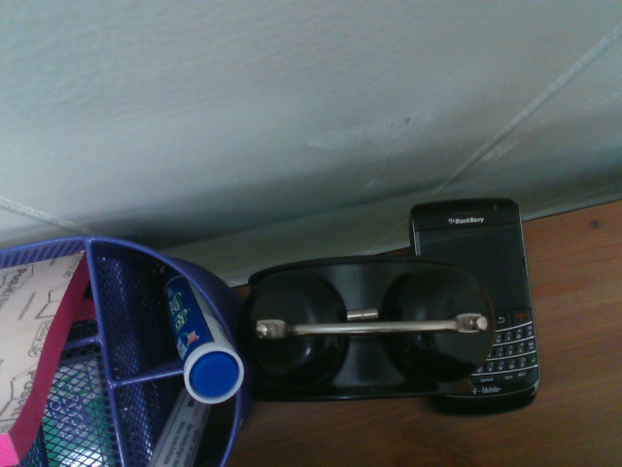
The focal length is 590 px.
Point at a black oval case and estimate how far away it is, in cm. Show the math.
Position in the image: (363, 330)
Endpoints: (239, 332), (494, 321)
Size in the image = sqrt((494 - 239)**2 + (332 - 321)**2) = 255 px
Actual size ~ 9.0 cm
Distance = focal length * actual size / size in the image = 590 * 9.0 / 255 = 20.8 cm
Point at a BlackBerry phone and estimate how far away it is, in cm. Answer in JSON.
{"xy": [501, 258], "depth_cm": 30.4}
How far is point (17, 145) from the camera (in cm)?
14.0
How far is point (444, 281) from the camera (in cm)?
21.1
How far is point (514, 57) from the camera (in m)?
0.158
